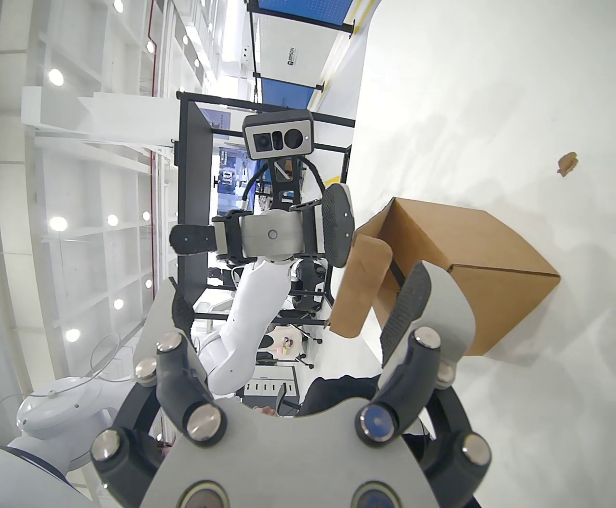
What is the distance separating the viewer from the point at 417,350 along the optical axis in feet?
0.224

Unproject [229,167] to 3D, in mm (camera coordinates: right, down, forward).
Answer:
(-986, -1148, 3134)

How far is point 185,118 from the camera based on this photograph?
706 millimetres

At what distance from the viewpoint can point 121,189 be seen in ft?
12.701

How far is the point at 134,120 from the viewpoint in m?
2.723

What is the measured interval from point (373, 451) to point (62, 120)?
167.17 inches

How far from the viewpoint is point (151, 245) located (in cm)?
467.2

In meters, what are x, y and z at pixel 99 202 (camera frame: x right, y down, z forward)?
(-3.163, -0.785, 3.513)

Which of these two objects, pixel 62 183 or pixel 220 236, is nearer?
pixel 220 236

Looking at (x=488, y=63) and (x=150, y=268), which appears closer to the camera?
(x=488, y=63)

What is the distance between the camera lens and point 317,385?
2.942ft

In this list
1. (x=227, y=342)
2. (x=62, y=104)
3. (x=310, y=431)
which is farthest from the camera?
(x=62, y=104)

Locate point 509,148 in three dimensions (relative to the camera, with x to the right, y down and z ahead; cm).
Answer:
(16.2, -8.1, 16.7)

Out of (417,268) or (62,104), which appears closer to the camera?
(417,268)

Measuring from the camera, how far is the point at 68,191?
300.4cm

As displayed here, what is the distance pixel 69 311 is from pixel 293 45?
14.949 feet

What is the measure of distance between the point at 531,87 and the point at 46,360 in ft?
15.066

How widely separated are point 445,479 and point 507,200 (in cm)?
19.3

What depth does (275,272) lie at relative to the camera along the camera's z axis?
391 mm

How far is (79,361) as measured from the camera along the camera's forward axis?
10.832 feet

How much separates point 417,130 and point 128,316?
5376 millimetres

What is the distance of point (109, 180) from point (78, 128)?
1.067 metres

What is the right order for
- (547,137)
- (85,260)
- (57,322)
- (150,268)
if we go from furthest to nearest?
(150,268)
(85,260)
(57,322)
(547,137)
